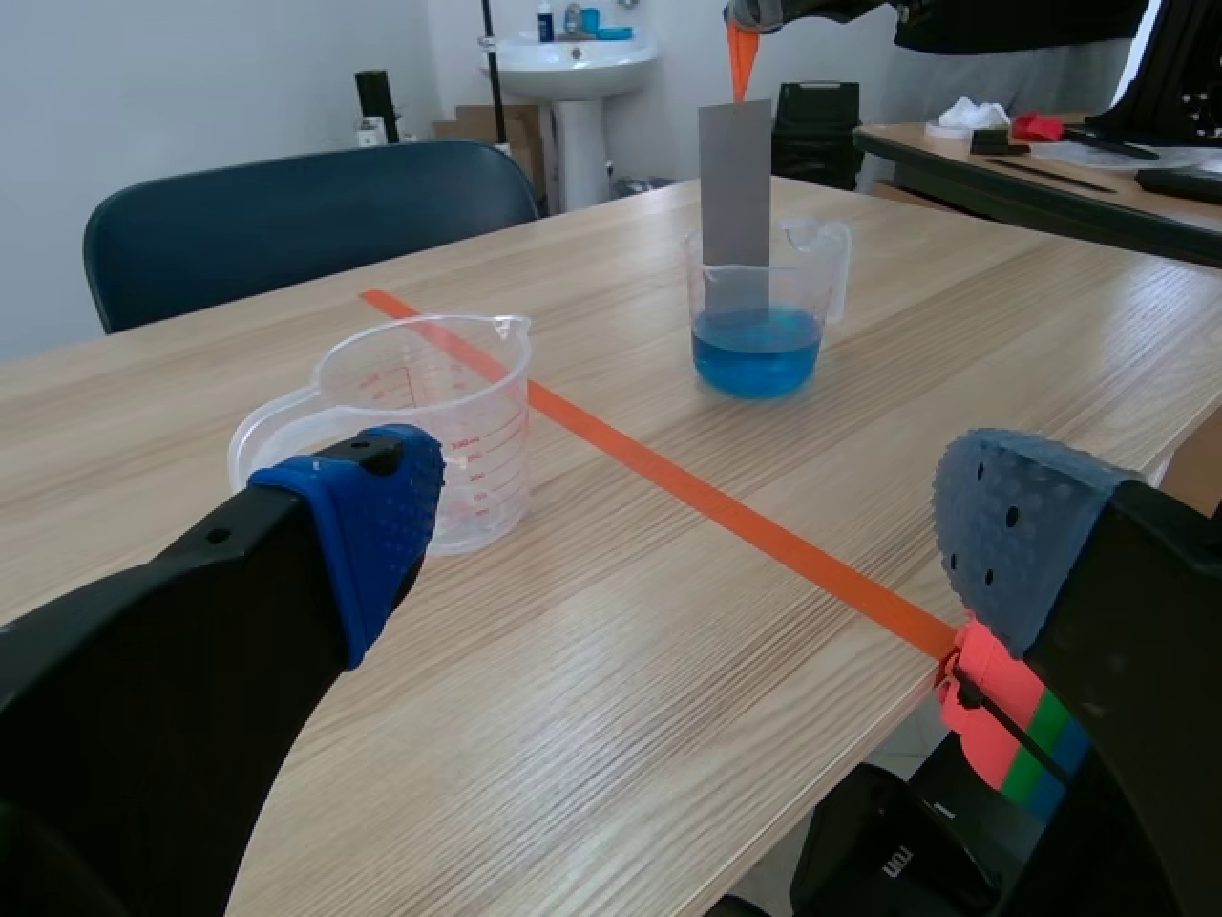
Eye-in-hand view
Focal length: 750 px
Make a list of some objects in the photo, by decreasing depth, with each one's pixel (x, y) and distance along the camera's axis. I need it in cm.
cardboard box: [478, 121]; 206.6 cm
white pedestal sink: [573, 77]; 204.8 cm
white crumpled tissue: [965, 113]; 106.4 cm
red cloth: [1030, 127]; 104.6 cm
dark blue chair: [161, 249]; 66.7 cm
clear plastic measuring cup: [757, 329]; 42.8 cm
gray rectangular sheet: [734, 140]; 40.3 cm
clear plastic measuring cup: [463, 381]; 36.2 cm
orange tape strip: [927, 633]; 29.9 cm

